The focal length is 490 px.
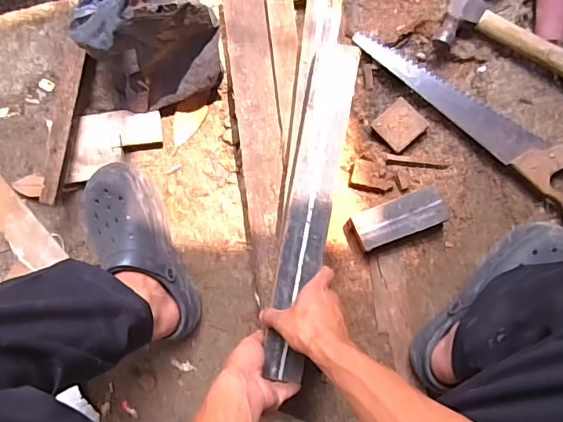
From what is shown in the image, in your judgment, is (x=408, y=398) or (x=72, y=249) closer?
(x=408, y=398)

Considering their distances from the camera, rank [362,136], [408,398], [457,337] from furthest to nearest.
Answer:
[362,136]
[457,337]
[408,398]

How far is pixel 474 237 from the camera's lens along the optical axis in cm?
74.4

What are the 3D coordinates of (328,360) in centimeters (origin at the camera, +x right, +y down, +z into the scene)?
(4.4, 14.6, 47.8)

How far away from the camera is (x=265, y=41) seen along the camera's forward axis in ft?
2.330

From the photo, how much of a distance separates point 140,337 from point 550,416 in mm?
457

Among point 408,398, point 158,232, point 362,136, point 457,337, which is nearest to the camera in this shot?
point 408,398

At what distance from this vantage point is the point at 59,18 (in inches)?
29.66

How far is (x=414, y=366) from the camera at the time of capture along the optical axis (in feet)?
2.301

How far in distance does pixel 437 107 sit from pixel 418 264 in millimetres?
231

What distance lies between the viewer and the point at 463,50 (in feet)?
2.456

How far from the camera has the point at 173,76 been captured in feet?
2.304

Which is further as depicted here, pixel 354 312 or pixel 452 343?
pixel 354 312

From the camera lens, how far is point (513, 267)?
666mm

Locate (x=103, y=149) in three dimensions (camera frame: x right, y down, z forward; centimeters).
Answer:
(-27.7, -9.5, 73.4)

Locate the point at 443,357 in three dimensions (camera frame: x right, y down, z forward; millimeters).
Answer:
(209, 192, 655)

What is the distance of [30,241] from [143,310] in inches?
10.19

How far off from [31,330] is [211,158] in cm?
39.0

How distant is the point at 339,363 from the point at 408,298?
0.988 ft

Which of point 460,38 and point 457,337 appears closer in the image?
point 457,337

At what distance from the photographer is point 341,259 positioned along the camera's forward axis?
745 mm

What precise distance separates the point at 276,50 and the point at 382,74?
174 mm

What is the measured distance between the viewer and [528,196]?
2.428ft
